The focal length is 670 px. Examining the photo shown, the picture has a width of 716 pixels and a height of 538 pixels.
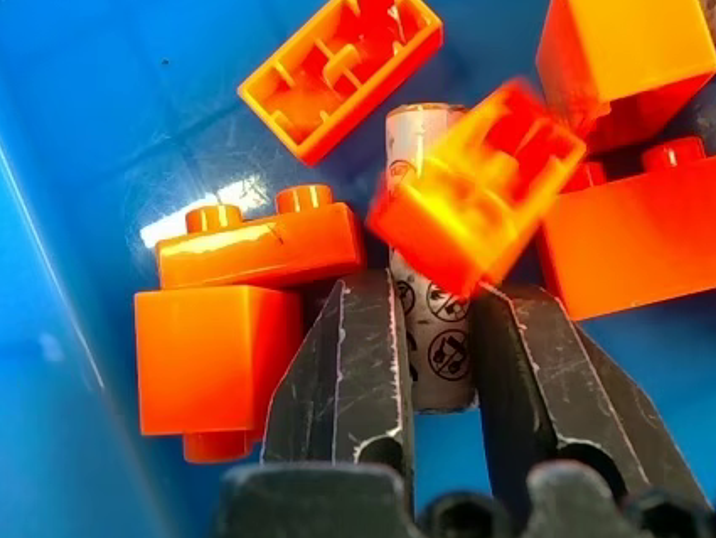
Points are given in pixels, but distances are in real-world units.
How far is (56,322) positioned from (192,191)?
1.23 inches

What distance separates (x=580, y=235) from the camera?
91 millimetres

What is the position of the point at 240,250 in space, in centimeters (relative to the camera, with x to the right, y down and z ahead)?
(-1.8, -0.3, 10.0)

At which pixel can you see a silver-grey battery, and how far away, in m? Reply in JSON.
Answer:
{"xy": [437, 329], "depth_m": 0.107}

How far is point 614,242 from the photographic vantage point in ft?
0.30

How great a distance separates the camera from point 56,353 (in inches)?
4.23

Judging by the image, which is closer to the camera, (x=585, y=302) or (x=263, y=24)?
(x=585, y=302)

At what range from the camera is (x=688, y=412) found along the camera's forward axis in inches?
3.89

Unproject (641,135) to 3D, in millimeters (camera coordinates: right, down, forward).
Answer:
(43, -20, 99)

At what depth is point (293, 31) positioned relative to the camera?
117 millimetres

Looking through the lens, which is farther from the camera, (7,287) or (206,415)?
(7,287)

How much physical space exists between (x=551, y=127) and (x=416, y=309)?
0.04 meters

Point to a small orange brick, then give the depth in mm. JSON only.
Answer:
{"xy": [479, 188], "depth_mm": 80}

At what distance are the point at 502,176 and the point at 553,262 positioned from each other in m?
0.02

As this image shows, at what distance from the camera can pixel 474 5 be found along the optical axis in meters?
0.11

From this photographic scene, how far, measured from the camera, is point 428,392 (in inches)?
4.18

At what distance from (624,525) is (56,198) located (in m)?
0.10

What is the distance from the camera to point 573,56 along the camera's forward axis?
8.5 cm
